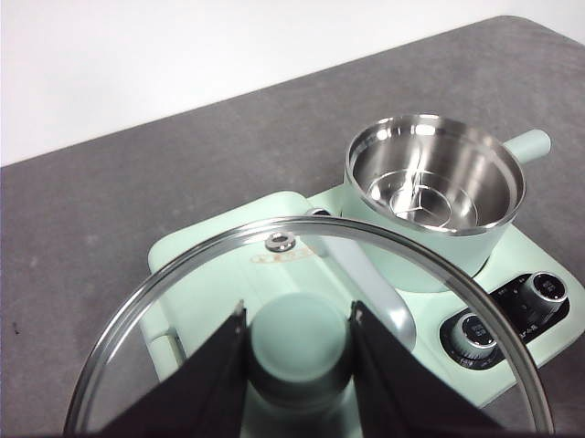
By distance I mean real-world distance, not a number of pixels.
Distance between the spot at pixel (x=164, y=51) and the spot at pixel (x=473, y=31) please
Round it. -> ~0.64 meters
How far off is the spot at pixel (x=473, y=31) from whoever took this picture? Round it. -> Roughly 0.87 meters from the viewpoint.
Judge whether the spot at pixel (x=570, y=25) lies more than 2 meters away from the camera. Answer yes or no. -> no
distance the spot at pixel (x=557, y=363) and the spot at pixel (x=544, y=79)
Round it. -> About 0.56 meters apart.
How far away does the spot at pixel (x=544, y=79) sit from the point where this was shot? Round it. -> Approximately 0.75 meters.
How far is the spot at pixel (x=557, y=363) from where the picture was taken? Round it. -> I'd say 0.40 meters.
